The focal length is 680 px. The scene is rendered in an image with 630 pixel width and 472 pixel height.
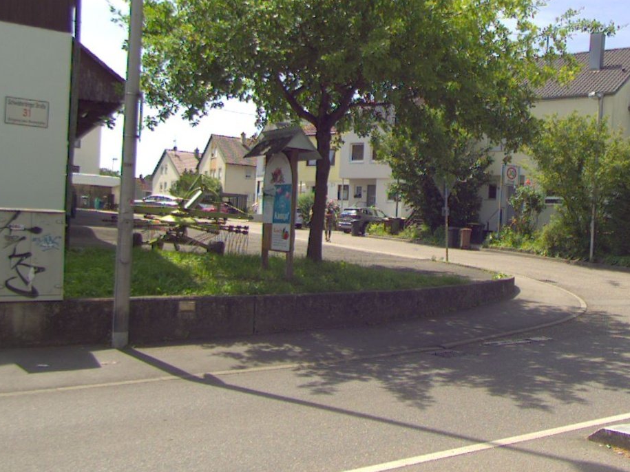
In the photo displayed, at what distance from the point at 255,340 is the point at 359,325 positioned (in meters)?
1.88

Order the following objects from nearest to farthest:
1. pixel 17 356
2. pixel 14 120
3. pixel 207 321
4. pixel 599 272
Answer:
pixel 17 356
pixel 207 321
pixel 14 120
pixel 599 272

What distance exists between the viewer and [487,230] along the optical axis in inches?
1192

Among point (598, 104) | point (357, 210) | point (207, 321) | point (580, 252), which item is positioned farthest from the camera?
point (357, 210)

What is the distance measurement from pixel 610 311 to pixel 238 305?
754 centimetres

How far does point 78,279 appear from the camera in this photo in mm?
8980

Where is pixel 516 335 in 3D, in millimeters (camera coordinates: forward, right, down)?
(10020, 3067, 1452)

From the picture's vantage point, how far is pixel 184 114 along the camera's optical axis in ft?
31.0

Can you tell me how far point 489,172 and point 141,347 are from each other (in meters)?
29.9

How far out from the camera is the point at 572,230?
1014 inches

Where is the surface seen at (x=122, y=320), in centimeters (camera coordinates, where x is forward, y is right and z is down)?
(859, -233, 100)

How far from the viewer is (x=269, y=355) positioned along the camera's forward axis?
8289 mm

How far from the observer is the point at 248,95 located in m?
15.7

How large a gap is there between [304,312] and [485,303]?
4.39 m

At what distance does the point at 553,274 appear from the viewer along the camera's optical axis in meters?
19.0

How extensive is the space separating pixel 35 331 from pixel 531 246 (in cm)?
2268

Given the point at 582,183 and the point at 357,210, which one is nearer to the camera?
the point at 582,183

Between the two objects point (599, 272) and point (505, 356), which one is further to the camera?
point (599, 272)

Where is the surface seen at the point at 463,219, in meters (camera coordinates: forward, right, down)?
(36.05, 8.06, -0.84)

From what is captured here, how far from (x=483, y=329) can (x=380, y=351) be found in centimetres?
235

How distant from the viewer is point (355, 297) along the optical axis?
10419 millimetres

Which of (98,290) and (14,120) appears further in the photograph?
(14,120)

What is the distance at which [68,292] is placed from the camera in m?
8.48
